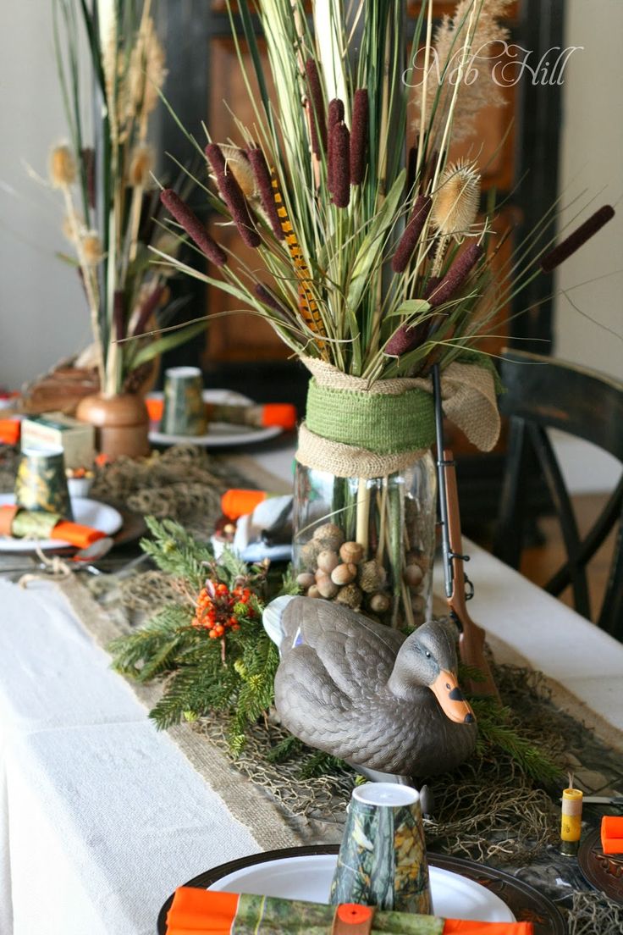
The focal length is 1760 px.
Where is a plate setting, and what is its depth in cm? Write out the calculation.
Position in the image: (217, 428)
Opposite edges: (150, 428), (279, 426)
Size in pixels = √((279 - 150)² + (428 - 426)²) = 129 px
Real size ≈ 23.8 cm
Distance = focal length · real size / size in pixels = 1760 · 23.8 / 129 = 324.7 cm
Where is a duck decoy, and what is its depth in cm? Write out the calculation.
Position in the image: (370, 688)
Opposite edges: (263, 622), (472, 749)
Size in pixels = √((472 - 263)² + (749 - 622)²) = 245 px
Real size ≈ 24.0 cm
Distance = focal length · real size / size in pixels = 1760 · 24.0 / 245 = 172.4 cm
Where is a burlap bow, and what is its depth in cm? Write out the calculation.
Position in the image: (389, 417)
Opposite edges: (300, 432), (496, 402)
Size in pixels = √((496 - 300)² + (432 - 402)²) = 198 px
Real size ≈ 22.0 cm
Distance = focal length · real size / size in pixels = 1760 · 22.0 / 198 = 195.6 cm
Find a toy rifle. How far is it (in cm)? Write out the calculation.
Position in the image: (457, 555)
Opposite edges: (434, 367), (476, 692)
Size in pixels = √((476 - 434)² + (692 - 367)²) = 328 px
Real size ≈ 36.7 cm
Distance = focal length · real size / size in pixels = 1760 · 36.7 / 328 = 196.9 cm
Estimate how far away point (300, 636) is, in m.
1.807
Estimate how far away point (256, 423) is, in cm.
328.5
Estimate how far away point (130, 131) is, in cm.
296.1
